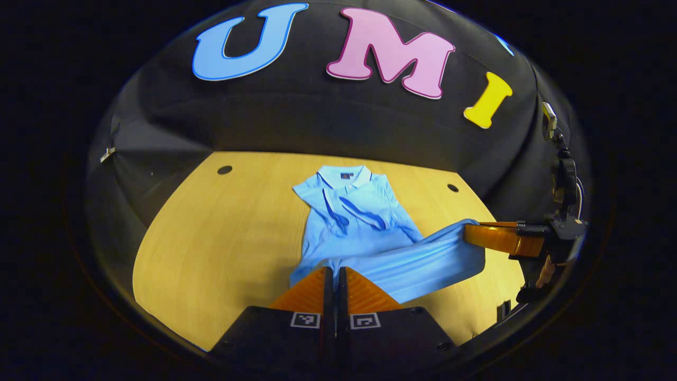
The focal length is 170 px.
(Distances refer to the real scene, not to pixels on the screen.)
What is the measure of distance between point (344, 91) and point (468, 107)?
447mm

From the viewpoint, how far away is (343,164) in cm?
56.9

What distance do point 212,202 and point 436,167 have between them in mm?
807

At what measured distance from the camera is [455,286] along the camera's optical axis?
0.811 ft

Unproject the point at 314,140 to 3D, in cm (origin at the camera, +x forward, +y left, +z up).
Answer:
(52.1, 8.9, 19.5)

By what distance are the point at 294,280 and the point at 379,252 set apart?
0.17m

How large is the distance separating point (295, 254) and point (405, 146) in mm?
516

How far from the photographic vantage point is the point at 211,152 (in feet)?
1.67

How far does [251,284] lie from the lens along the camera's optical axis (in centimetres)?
22.0

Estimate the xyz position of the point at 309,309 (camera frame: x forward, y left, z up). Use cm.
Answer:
(6.9, 1.7, -6.9)

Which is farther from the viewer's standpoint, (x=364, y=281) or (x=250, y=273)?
(x=250, y=273)

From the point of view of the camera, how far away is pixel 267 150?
54.1 cm

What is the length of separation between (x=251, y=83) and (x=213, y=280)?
51.9 cm

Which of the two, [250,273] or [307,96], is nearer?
[250,273]

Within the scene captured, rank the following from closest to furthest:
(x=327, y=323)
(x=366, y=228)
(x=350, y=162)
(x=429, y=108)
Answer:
(x=327, y=323) < (x=366, y=228) < (x=429, y=108) < (x=350, y=162)

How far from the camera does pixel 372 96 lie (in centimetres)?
39.2

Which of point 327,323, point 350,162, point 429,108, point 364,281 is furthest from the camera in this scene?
point 350,162

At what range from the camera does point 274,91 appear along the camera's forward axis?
34.7cm

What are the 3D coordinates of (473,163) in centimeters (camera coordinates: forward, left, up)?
(62.4, -62.8, 16.8)

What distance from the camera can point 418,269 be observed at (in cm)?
15.5

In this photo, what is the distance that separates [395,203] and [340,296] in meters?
0.37

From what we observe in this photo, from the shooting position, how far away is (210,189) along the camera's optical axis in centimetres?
37.8

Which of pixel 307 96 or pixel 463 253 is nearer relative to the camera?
pixel 463 253
